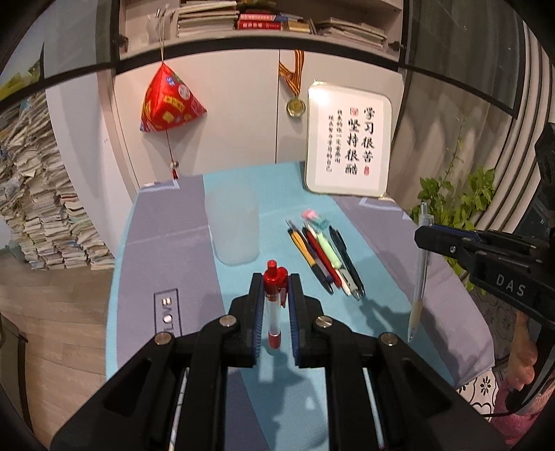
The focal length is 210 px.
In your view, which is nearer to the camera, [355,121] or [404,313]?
[404,313]

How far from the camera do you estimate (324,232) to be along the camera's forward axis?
1.187 feet

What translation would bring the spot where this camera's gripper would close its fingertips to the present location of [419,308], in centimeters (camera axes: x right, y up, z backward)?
(13.3, -4.3, -2.6)

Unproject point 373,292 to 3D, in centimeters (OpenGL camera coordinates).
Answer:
(13.7, -9.6, -27.6)

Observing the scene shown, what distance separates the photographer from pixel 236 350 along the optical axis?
0.214 ft

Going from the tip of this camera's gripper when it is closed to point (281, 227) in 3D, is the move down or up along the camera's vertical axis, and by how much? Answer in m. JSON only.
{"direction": "up", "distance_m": 0.033}

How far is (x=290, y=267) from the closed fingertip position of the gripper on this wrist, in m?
0.180

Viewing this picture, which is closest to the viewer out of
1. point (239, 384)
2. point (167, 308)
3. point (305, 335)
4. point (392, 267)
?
point (305, 335)

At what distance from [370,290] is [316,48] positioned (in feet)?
2.301

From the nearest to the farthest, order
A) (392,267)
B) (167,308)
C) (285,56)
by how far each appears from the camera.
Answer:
(167,308) → (392,267) → (285,56)

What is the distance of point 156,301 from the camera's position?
0.248 metres

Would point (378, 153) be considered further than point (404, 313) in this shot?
Yes

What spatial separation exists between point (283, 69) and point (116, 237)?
0.875 m

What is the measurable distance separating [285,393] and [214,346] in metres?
0.185

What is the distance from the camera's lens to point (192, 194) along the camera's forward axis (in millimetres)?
426

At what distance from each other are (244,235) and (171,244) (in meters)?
0.147

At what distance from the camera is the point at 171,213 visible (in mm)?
380

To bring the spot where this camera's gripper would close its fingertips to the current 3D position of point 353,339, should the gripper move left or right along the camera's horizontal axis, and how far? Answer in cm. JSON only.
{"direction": "right", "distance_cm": 2.8}

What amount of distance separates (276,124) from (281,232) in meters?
0.455

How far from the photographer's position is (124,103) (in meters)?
0.437

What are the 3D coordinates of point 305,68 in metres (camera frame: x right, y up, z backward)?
(0.084, 0.499, -0.531)

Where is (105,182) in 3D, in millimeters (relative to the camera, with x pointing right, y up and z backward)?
(-579, 148, -524)

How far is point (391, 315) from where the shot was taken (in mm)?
247

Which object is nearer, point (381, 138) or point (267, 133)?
point (381, 138)

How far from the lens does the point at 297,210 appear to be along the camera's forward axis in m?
0.401

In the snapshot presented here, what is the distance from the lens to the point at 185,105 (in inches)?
17.66

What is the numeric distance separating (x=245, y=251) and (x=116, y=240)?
75.0 centimetres
